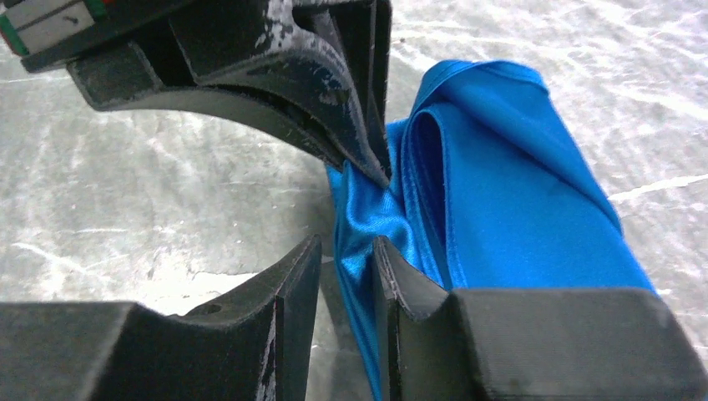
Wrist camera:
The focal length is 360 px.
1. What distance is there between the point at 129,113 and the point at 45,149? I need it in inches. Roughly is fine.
2 in
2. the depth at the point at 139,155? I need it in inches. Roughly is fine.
8 in
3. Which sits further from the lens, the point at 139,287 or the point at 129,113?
the point at 129,113
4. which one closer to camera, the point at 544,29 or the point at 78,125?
the point at 78,125
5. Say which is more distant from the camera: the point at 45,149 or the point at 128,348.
the point at 45,149
